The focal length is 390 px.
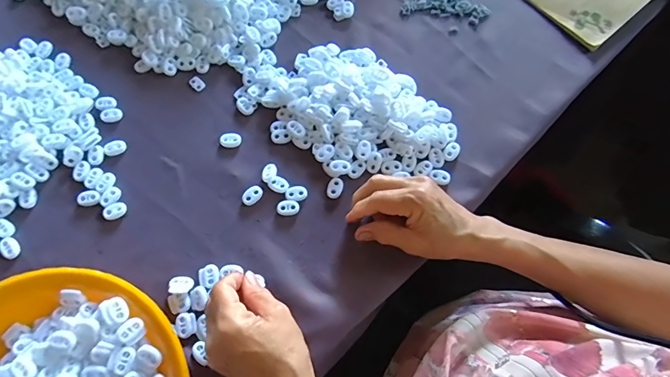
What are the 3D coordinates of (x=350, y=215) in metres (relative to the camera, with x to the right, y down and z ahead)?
(0.015, 0.026, 0.385)

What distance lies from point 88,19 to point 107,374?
1.341ft

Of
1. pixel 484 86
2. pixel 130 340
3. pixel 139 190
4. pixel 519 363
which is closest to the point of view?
pixel 519 363

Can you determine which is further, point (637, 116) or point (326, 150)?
point (637, 116)

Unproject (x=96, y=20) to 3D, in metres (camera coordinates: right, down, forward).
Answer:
(-0.292, -0.206, 0.482)

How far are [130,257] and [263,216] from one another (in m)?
0.138

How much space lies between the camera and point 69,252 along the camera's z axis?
392 mm

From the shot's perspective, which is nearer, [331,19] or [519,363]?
[519,363]

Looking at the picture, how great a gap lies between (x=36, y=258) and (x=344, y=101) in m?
0.351

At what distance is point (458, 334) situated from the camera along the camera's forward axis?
343 mm

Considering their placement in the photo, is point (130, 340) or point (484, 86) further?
point (484, 86)

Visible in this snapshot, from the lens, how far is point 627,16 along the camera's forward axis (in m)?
0.491

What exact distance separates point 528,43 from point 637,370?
0.375 metres

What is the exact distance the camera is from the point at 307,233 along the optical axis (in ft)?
1.324

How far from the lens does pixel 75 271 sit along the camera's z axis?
34.8cm

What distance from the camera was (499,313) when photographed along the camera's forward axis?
0.352 m

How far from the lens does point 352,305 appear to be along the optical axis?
38.0cm

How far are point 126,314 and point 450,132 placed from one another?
1.201 ft

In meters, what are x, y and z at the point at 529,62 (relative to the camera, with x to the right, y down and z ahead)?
(0.237, -0.154, 0.479)

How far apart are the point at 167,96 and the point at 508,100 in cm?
39.5

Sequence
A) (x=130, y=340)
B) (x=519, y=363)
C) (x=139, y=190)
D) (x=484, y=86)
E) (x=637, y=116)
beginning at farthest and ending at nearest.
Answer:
(x=637, y=116), (x=484, y=86), (x=139, y=190), (x=130, y=340), (x=519, y=363)

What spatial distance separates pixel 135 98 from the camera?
45.0cm

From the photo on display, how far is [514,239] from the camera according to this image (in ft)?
1.184
